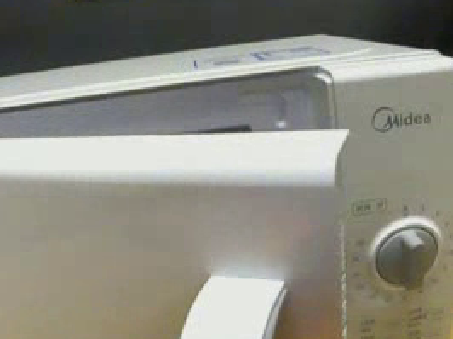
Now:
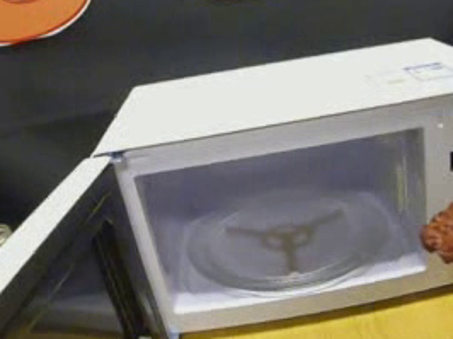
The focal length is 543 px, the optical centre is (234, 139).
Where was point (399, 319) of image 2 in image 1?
out of view
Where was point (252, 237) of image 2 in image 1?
hidden
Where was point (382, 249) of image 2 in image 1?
hidden
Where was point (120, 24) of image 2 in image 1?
out of view
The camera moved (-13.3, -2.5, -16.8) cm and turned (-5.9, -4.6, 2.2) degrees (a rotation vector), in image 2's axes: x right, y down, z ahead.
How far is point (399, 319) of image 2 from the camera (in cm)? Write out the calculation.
Same point in image 1: out of view, so can't triangulate
Estimated depth ≈ 49.4 cm
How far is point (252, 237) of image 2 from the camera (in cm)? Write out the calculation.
Same point in image 1: hidden, so can't triangulate
Estimated depth ≈ 61.8 cm
